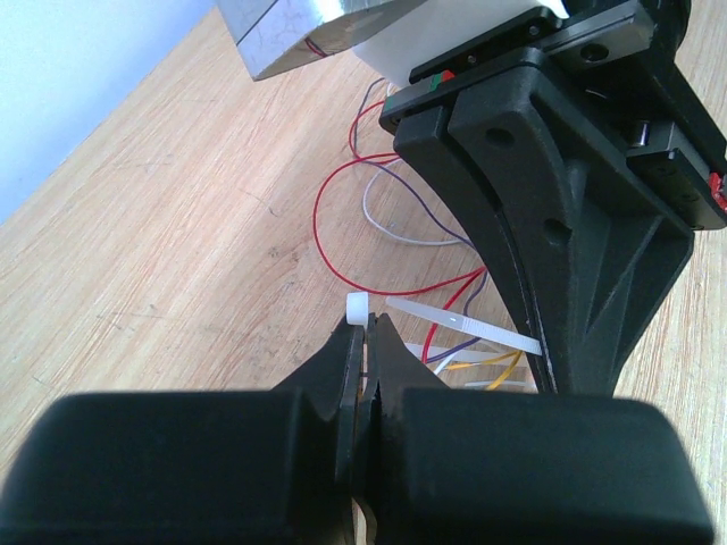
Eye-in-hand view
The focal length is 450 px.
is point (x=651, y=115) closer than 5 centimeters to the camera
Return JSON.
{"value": false}
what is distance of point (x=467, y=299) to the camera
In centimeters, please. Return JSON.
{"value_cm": 26.7}
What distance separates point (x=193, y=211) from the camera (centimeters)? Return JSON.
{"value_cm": 39.0}
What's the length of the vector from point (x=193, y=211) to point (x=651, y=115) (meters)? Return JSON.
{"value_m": 0.354}
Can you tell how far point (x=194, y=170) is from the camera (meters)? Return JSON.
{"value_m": 0.426}
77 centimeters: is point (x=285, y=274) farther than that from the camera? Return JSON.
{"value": false}
